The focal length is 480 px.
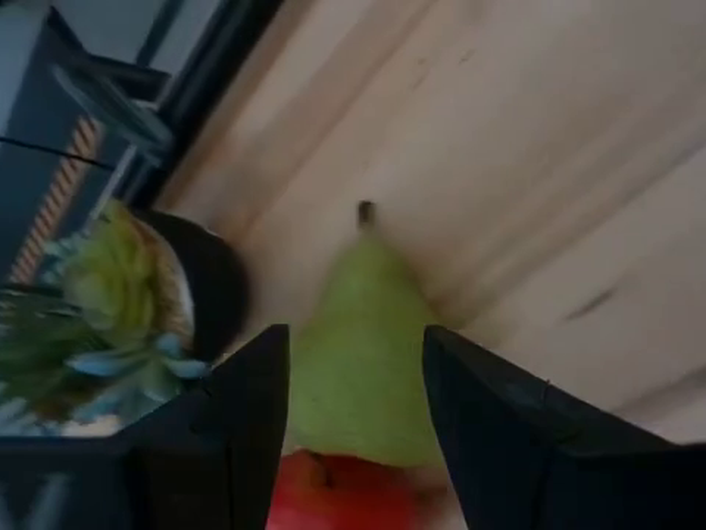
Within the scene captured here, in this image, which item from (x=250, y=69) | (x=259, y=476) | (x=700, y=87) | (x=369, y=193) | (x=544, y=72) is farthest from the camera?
(x=250, y=69)

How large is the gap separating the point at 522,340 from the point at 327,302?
0.277 ft

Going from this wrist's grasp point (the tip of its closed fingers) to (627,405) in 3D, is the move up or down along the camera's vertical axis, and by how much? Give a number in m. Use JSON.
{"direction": "down", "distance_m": 0.034}

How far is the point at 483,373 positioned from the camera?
8.1 centimetres

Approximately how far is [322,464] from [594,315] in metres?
0.134

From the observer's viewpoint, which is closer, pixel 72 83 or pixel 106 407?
pixel 106 407

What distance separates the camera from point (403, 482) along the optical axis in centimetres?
23.6

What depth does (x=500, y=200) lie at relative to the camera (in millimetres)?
204

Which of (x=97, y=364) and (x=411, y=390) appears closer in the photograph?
(x=411, y=390)

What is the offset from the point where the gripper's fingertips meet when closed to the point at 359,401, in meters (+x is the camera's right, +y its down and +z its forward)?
(0.000, 0.030, 0.067)

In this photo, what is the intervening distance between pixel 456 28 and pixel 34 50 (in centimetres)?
224.6

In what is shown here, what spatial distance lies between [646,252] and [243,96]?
8.14 inches

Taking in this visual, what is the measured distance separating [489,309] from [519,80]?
0.095 meters

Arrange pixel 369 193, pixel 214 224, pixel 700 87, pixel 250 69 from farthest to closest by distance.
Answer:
pixel 214 224 > pixel 250 69 > pixel 369 193 > pixel 700 87

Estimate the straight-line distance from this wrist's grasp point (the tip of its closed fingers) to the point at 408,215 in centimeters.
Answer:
12.4

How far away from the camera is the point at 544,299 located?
20.0 centimetres

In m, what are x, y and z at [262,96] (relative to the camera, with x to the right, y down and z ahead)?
(-0.049, -0.091, 0.255)

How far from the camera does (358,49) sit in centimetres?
22.6

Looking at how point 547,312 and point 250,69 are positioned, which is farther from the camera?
point 250,69

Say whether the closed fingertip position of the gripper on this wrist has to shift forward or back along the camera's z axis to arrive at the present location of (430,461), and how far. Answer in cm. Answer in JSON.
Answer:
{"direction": "forward", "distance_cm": 7.5}

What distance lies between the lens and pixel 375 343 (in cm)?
18.2

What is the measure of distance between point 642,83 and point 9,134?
8.203 feet

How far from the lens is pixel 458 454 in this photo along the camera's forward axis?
0.290 feet

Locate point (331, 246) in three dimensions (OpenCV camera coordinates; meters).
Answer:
(-0.012, -0.009, 0.245)

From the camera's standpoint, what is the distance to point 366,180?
0.761 ft

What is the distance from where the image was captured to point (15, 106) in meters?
1.953

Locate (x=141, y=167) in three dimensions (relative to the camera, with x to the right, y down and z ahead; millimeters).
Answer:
(-124, -57, 270)
